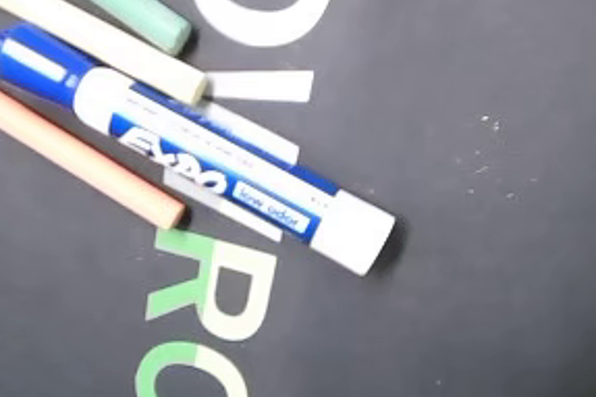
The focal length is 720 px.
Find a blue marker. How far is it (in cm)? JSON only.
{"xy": [343, 229], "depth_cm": 19.0}
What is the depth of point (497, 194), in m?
0.197
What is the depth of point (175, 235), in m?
0.223
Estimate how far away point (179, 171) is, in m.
0.197
